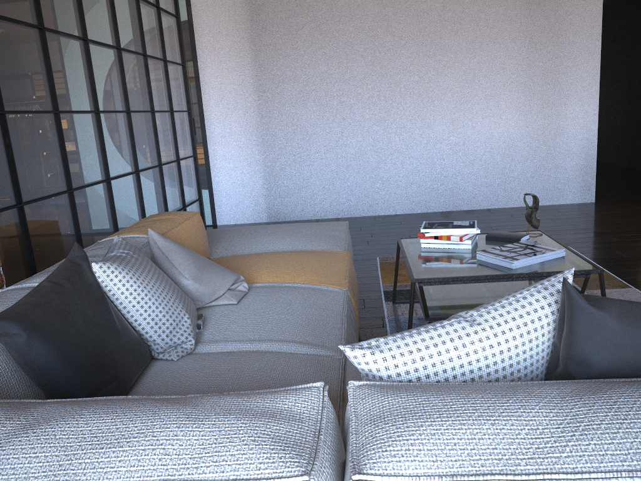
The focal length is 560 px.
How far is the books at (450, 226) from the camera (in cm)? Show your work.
Edge pixels: (420, 228), (478, 228)
Actual size ≈ 29.0 cm
Size in the image = 478 − 420 = 58 px
Distance from the camera = focal length × actual size ÷ size in the image = 560 × 29.0 ÷ 58 = 280.0 cm
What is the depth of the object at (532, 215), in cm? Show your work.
Edge pixels: (525, 193), (528, 233)
Actual size ≈ 20.2 cm
Size in the image = √((528 − 525)² + (233 − 193)²) = 40 px
Distance from the camera = focal length × actual size ÷ size in the image = 560 × 20.2 ÷ 40 = 282.8 cm
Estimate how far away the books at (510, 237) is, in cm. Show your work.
Edge pixels: (486, 235), (529, 237)
Actual size ≈ 21.9 cm
Size in the image = √((529 − 486)² + (237 − 235)²) = 43 px
Distance from the camera = focal length × actual size ÷ size in the image = 560 × 21.9 ÷ 43 = 285.2 cm
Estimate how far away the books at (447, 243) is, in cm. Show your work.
Edge pixels: (420, 245), (476, 242)
Actual size ≈ 27.9 cm
Size in the image = √((476 − 420)² + (245 − 242)²) = 56 px
Distance from the camera = focal length × actual size ÷ size in the image = 560 × 27.9 ÷ 56 = 279.0 cm
